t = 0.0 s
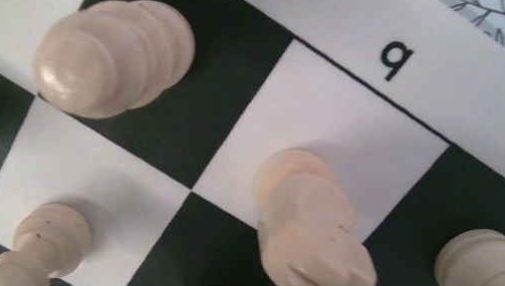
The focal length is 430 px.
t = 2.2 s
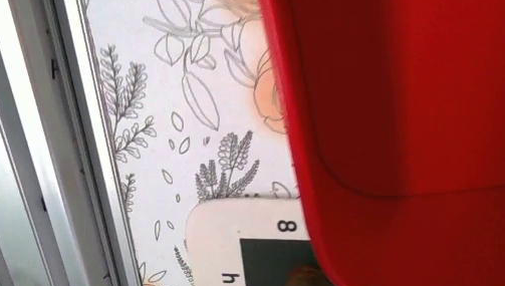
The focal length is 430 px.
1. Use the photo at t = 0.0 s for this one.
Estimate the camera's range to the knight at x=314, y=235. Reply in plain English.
The picture puts the knight at x=314, y=235 at a depth of 5.8 centimetres.
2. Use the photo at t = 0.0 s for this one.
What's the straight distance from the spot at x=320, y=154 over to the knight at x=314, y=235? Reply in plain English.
Measured in 3D, the distance from the spot at x=320, y=154 to the knight at x=314, y=235 is 3.3 centimetres.
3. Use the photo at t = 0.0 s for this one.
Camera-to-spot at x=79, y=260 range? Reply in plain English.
The spot at x=79, y=260 appears at a camera distance of 8.9 centimetres.
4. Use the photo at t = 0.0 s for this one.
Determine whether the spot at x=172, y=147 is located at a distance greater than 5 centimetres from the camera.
Yep.
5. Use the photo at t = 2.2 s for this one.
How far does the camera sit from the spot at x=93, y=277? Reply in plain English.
Judging by eye, the spot at x=93, y=277 is 17.4 centimetres from the camera.
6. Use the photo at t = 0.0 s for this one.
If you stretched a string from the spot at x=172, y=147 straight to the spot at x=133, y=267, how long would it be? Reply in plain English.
A straight line from the spot at x=172, y=147 to the spot at x=133, y=267 would be 3.1 centimetres long.
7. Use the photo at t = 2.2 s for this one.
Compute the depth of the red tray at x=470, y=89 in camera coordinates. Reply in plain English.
The red tray at x=470, y=89 appears at a camera distance of 12.4 centimetres.
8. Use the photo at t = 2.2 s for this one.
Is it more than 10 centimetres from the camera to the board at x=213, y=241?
Yep.
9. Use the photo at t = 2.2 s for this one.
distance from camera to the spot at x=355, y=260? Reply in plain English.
The z-distance from the camera to the spot at x=355, y=260 is 9.7 centimetres.
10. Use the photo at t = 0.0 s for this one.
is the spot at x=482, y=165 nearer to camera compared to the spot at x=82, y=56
Nope.
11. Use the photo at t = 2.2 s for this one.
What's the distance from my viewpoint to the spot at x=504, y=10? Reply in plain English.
Measured from the camera, the spot at x=504, y=10 is 11.7 centimetres away.
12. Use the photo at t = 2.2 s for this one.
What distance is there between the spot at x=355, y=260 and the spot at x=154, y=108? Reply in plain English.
The distance of the spot at x=355, y=260 from the spot at x=154, y=108 is about 8.3 centimetres.
